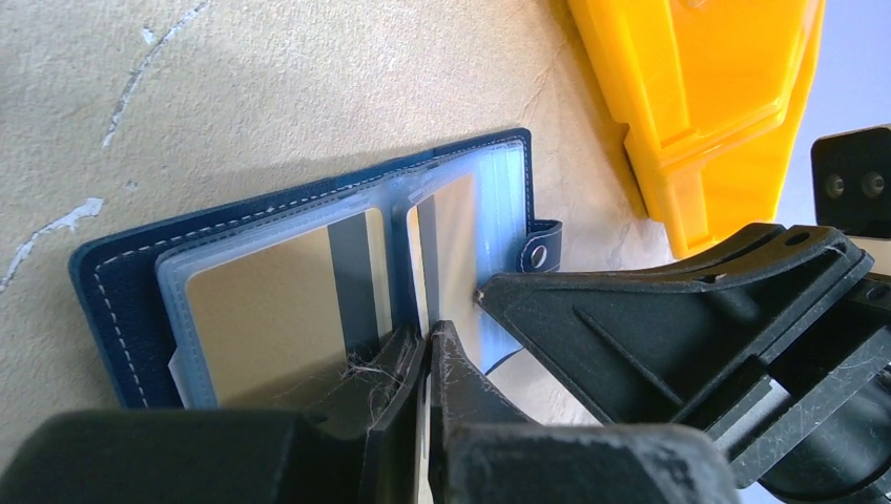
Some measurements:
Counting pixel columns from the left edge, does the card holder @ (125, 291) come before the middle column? Yes
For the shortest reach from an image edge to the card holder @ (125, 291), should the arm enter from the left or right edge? Left
